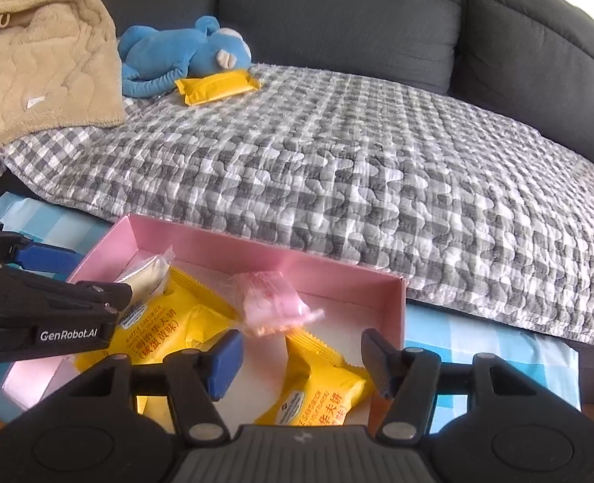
- please estimate depth for the spot at (x=431, y=85)
[millimetres] Answer in JSON.
- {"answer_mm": 631}
- What's farther from the viewpoint: the spot at (x=53, y=75) or the spot at (x=319, y=271)? Answer in JSON.
- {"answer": "spot at (x=53, y=75)"}
- What's the distance to the spot at (x=559, y=268) from the camera position? [millimetres] Answer in JSON.
- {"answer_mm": 261}
- Distance of the spot at (x=359, y=134) from camera < 100 millimeters? Answer in JSON.
- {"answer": false}
- From where this photo was taken, how far away is the spot at (x=350, y=310)? [millimetres] Answer in JSON.
- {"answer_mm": 266}
- Given 200 millimeters, is the spot at (x=227, y=225) nearer the camera than that? Answer in JSON.
- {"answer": false}
